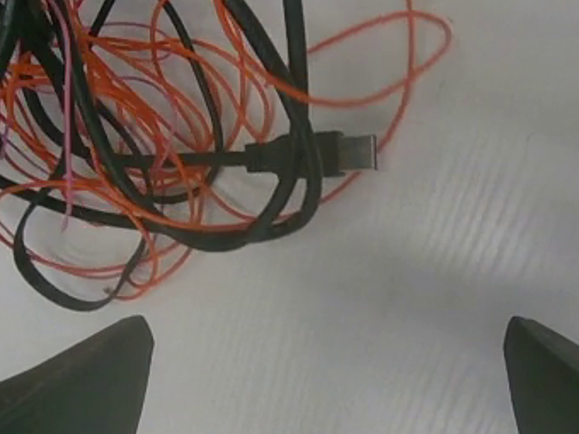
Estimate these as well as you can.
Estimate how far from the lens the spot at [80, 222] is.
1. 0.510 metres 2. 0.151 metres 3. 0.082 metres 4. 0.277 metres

4

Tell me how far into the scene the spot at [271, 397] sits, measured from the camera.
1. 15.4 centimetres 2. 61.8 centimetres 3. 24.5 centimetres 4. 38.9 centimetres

3

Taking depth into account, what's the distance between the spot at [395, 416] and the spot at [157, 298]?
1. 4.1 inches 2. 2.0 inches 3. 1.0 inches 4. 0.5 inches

1

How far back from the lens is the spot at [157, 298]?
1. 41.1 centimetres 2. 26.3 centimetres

2

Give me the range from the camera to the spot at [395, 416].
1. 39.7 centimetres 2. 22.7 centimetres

2

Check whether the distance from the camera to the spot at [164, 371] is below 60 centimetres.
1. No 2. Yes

2

